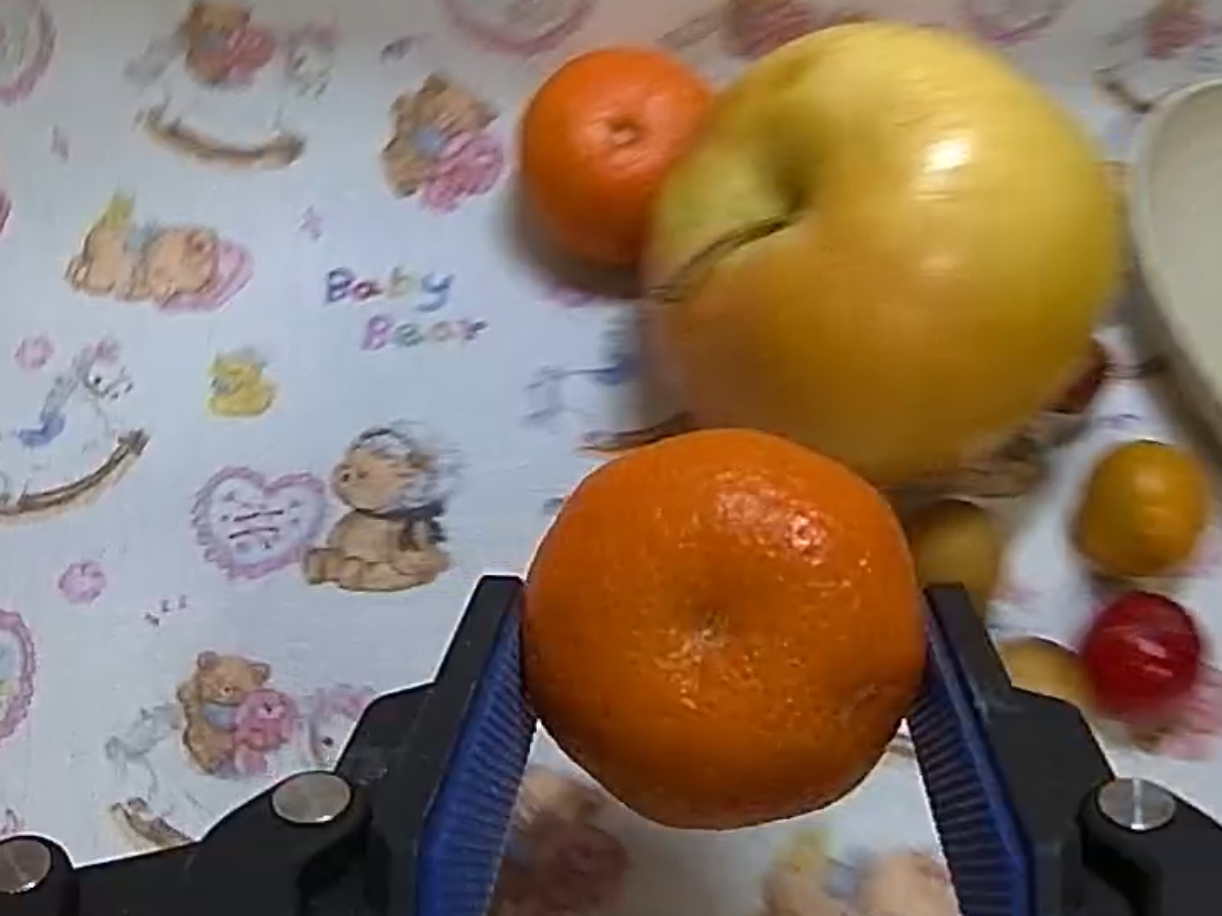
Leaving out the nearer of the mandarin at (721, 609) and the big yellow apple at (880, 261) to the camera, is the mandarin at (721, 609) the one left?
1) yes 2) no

2)

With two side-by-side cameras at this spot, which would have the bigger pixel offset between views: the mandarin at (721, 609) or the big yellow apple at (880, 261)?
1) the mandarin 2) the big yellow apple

1)

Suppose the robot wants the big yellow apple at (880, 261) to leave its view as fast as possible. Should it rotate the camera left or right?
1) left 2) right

1)

